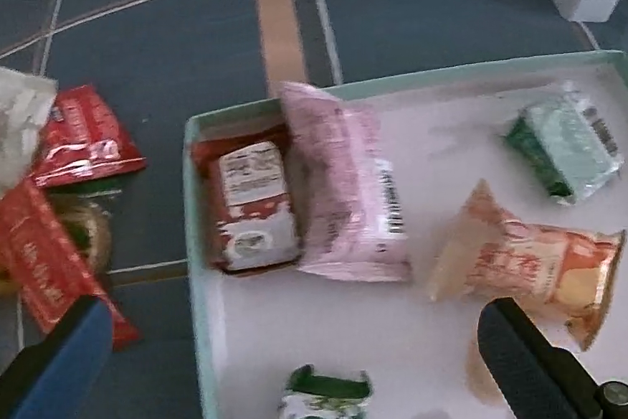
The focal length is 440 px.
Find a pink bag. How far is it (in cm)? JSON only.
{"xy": [345, 180], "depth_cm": 20.1}
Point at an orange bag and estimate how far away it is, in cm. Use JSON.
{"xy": [527, 262], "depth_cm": 17.6}
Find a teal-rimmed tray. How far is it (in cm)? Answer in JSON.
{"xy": [212, 382], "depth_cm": 20.3}
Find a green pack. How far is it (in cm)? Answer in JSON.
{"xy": [566, 148], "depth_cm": 20.6}
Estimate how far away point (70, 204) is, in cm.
25.4
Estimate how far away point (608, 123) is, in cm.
23.0
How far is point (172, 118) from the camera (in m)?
0.288
